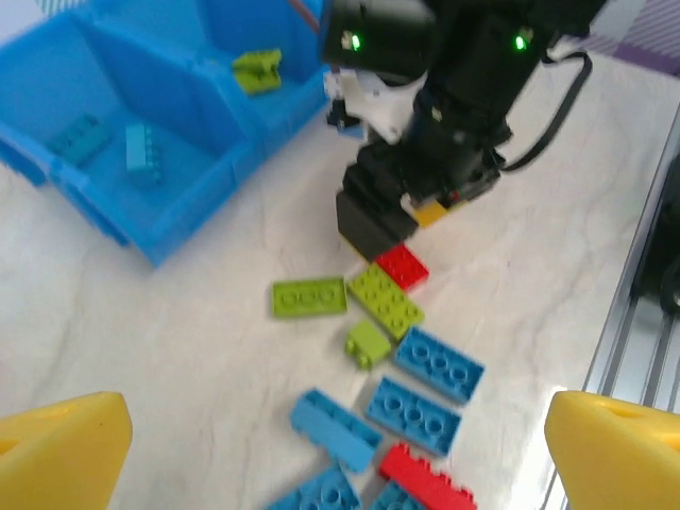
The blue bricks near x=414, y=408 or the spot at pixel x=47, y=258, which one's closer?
The blue bricks near x=414, y=408
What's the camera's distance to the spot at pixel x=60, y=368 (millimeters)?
341 mm
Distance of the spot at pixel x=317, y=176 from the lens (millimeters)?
445 mm
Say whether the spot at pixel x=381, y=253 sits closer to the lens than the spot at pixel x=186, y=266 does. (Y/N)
Y
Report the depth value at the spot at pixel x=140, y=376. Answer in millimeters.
337 mm
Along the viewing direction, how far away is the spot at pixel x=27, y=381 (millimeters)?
336 mm
